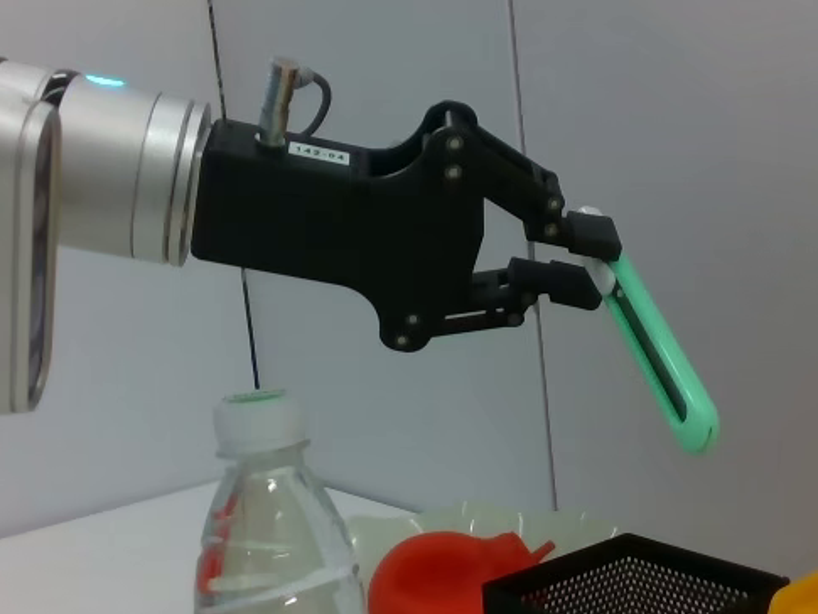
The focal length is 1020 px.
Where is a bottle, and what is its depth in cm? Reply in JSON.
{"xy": [280, 597], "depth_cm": 34.6}
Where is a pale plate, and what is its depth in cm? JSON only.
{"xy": [572, 530], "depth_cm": 57.2}
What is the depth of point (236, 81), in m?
0.930
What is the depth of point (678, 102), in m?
0.549
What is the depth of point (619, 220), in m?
0.595
